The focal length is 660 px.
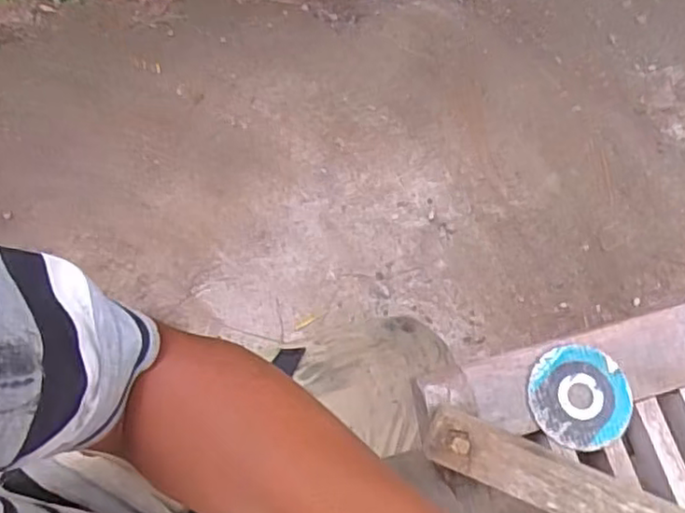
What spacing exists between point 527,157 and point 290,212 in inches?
15.21

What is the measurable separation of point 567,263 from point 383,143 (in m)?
0.341

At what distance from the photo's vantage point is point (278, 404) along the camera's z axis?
0.306 metres

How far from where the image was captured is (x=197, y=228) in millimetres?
996

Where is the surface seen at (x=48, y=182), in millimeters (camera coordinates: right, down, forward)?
(-472, -119, 1063)

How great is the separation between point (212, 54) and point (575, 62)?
2.044 ft

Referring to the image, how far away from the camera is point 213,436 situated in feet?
1.001

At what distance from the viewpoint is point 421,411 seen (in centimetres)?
40.3

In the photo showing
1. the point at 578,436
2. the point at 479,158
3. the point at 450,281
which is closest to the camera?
the point at 578,436

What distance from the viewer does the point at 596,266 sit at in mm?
948

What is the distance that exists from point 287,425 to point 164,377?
0.077 metres

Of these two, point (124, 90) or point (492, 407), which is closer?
point (492, 407)

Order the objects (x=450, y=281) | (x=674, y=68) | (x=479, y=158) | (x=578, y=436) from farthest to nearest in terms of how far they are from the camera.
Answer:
(x=674, y=68)
(x=479, y=158)
(x=450, y=281)
(x=578, y=436)

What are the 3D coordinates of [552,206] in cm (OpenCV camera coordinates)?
(31.7, -7.5, 100.0)

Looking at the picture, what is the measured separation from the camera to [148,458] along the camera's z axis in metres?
0.344

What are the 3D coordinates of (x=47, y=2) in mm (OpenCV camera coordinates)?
(-549, -472, 1233)

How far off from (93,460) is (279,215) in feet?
1.812

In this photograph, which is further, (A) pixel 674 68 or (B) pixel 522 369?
(A) pixel 674 68

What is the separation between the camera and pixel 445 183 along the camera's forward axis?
1.025m

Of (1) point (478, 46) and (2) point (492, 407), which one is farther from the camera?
(1) point (478, 46)

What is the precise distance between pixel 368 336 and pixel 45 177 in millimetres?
688

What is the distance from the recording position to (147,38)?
1179 millimetres

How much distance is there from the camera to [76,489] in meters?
0.482
